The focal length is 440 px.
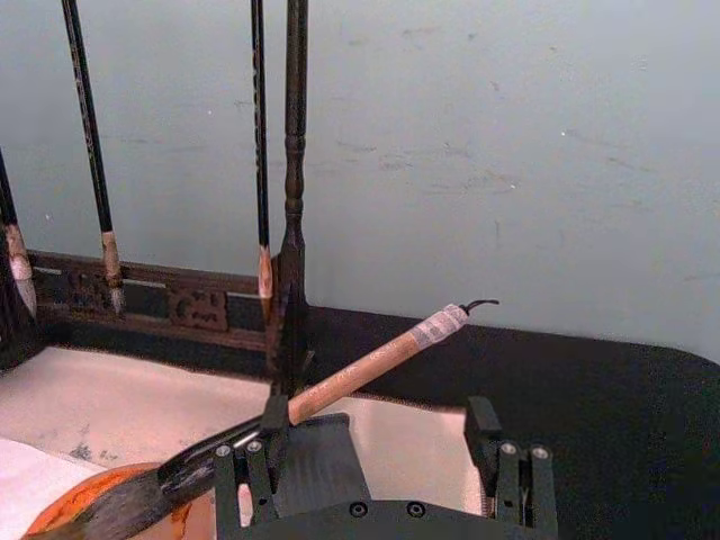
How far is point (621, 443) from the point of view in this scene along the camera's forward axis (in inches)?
12.95

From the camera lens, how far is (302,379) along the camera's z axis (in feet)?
1.185

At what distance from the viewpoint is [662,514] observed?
0.905ft

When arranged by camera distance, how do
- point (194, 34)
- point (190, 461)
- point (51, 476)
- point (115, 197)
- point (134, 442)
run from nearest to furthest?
point (190, 461) → point (51, 476) → point (134, 442) → point (194, 34) → point (115, 197)

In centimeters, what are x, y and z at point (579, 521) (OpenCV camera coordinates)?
(13.6, 15.3, 26.8)

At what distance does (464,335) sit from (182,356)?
275 mm

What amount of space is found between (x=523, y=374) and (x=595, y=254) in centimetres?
14.5

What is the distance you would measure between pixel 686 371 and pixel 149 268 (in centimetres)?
48.3

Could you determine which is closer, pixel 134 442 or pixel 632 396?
pixel 134 442

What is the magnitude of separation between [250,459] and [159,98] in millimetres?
447

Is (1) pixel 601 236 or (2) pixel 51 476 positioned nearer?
(2) pixel 51 476

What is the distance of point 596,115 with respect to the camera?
0.394 m

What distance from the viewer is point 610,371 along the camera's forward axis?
1.340ft

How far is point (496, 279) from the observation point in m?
0.470

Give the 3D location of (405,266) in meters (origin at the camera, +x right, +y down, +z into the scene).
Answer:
(0.052, -0.005, 0.483)

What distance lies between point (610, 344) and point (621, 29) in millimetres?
292

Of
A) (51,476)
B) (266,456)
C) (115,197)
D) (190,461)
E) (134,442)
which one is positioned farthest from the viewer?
(115,197)

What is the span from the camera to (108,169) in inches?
20.02

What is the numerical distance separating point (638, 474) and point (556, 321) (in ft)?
0.628

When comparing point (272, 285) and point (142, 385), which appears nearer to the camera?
point (272, 285)

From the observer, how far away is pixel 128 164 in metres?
0.501

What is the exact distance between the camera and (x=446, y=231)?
0.460 m

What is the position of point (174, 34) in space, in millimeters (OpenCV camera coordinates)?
(-182, -235, 436)
